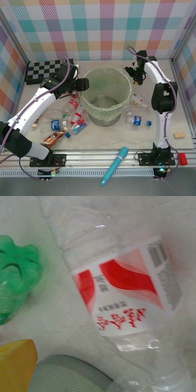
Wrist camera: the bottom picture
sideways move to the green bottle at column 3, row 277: left: 12 cm
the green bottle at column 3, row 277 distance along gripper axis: 10 cm
